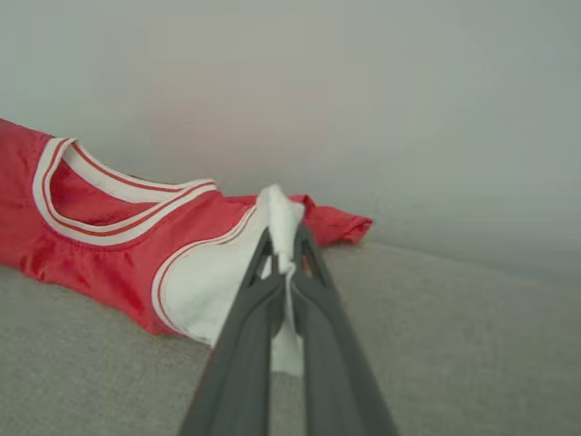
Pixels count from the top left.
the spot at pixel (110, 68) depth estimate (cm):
35.6
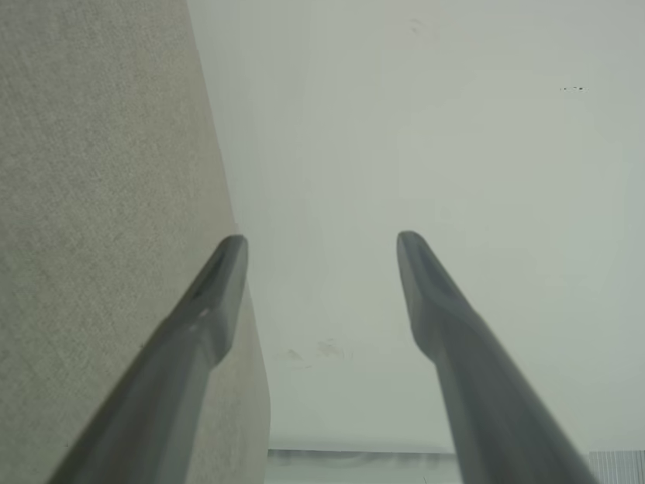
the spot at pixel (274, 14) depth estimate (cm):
51.8
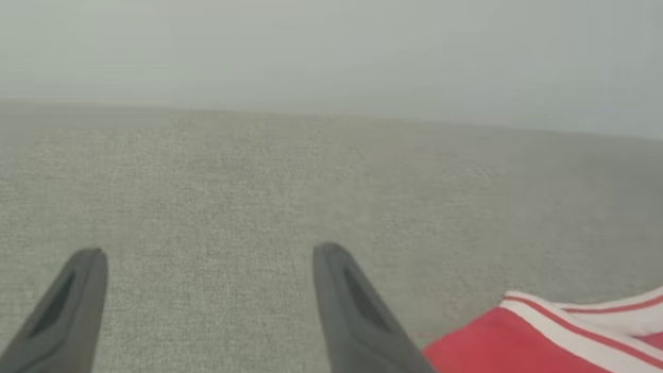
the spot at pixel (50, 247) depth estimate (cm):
24.4
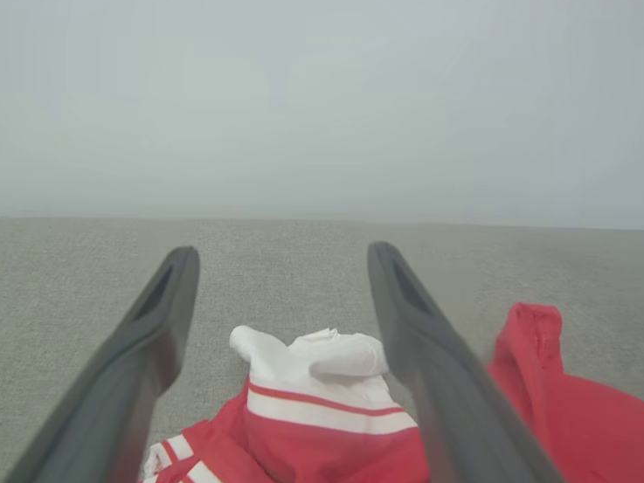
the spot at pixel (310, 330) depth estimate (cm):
32.7
